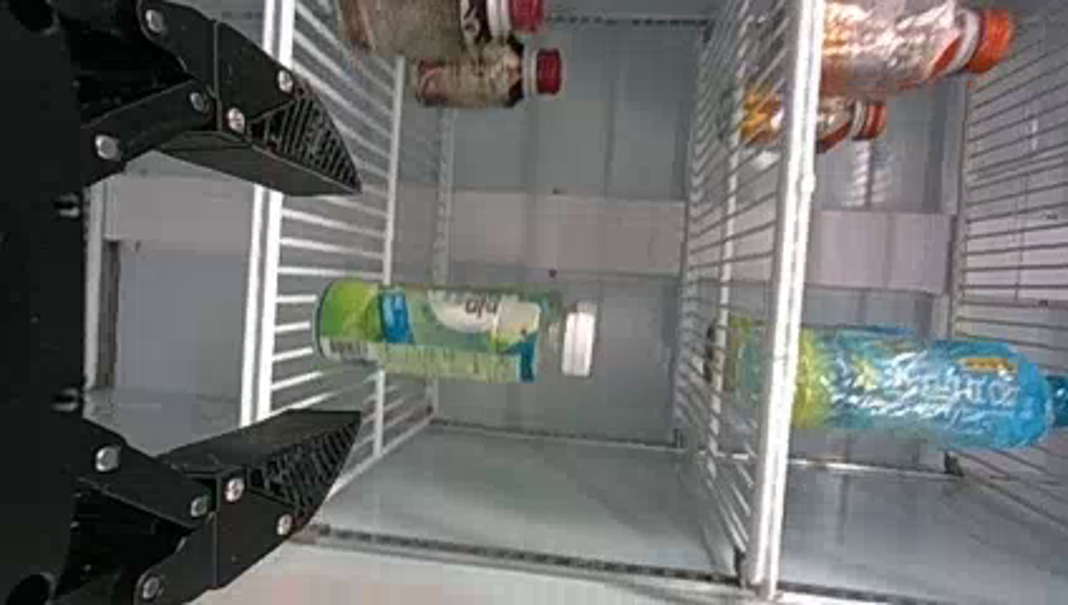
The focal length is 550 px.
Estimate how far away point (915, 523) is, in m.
0.442
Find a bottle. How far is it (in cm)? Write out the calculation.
Position in the image: (416, 31)
Endpoints: (343, 30), (535, 30)
Apparent size = 535 − 343 = 192 px
Actual size ≈ 12.4 cm
Depth = focal length × actual size ÷ apparent size = 550 × 12.4 ÷ 192 = 35.5 cm
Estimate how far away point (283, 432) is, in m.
0.161
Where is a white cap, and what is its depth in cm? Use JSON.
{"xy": [580, 334], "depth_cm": 34.7}
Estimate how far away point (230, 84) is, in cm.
12.6
